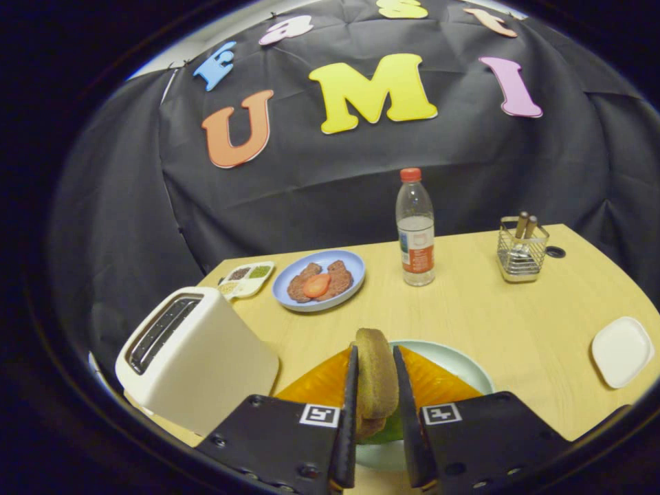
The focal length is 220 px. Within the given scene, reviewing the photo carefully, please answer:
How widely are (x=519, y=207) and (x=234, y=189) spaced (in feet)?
3.349

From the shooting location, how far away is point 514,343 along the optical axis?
18.8 cm

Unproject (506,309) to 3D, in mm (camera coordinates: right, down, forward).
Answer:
(265, 111, 248)

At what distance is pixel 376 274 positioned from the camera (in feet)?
1.523

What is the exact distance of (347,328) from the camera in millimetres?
338

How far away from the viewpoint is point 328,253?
559 mm

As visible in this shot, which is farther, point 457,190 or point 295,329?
point 457,190

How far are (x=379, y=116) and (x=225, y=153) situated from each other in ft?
1.871

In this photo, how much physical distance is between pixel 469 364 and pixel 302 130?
78.1 cm

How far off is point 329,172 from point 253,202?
0.308m

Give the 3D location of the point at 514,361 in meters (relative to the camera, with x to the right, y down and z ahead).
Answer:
(0.217, 0.167, 0.163)

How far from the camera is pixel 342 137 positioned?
23.99 inches

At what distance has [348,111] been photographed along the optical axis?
56.5 centimetres

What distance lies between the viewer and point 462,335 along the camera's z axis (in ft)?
0.803

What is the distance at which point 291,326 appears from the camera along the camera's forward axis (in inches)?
14.93

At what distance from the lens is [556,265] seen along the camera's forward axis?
267 mm

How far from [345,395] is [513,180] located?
777 mm

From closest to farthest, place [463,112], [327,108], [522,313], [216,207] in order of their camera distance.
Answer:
[522,313]
[463,112]
[327,108]
[216,207]

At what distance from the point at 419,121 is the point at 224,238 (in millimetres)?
865

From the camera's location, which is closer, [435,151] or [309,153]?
[435,151]

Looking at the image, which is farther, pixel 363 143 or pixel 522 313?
pixel 363 143

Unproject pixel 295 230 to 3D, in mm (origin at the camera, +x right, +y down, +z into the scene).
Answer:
(-125, -68, 780)

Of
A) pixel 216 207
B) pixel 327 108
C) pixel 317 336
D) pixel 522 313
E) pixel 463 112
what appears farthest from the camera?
pixel 216 207
